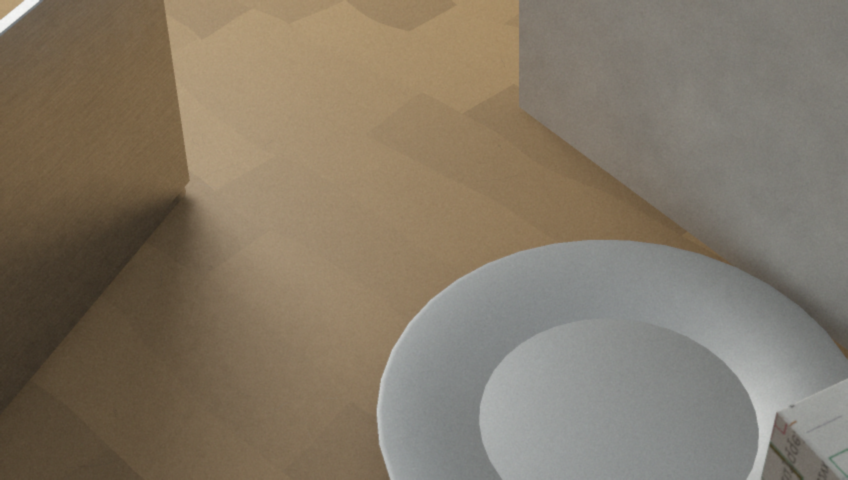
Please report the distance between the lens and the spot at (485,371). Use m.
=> 0.65
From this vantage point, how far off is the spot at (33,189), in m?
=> 0.62
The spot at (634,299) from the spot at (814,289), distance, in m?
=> 0.10
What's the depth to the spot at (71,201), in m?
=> 0.66
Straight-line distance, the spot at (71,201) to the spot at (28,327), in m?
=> 0.08
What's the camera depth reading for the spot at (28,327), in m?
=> 0.65
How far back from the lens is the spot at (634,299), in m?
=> 0.68
